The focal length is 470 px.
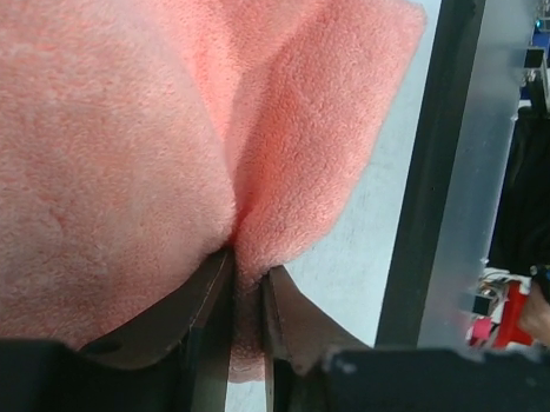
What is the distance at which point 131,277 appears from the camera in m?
0.113

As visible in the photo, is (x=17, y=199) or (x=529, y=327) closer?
(x=17, y=199)

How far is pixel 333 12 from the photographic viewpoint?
0.125 meters

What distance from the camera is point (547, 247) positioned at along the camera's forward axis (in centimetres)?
101.6

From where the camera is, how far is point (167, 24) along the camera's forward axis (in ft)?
0.362

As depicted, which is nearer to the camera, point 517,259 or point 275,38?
point 275,38

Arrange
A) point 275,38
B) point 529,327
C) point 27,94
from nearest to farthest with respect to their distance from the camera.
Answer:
point 27,94, point 275,38, point 529,327

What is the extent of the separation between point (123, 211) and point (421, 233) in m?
0.327

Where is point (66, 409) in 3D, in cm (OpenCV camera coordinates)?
(-1.6, 1.6, 3.5)

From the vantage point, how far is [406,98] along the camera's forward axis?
0.300m

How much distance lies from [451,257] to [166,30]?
488 millimetres

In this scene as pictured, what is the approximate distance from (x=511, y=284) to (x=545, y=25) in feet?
1.752

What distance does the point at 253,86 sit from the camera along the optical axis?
130 millimetres

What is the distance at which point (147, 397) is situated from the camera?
0.047 meters

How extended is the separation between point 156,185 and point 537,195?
110.9 centimetres

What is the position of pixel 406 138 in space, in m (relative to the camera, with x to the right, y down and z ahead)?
(0.089, -0.046, 0.316)

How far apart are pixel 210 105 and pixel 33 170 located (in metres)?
0.053

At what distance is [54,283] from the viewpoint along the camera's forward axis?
9.8cm

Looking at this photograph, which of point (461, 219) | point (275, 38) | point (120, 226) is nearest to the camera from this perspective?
point (120, 226)

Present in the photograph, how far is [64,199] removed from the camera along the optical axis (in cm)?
9.3

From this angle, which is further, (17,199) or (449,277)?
(449,277)

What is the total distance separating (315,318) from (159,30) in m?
0.073

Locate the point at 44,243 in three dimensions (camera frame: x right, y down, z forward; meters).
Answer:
(-0.047, 0.008, 0.093)
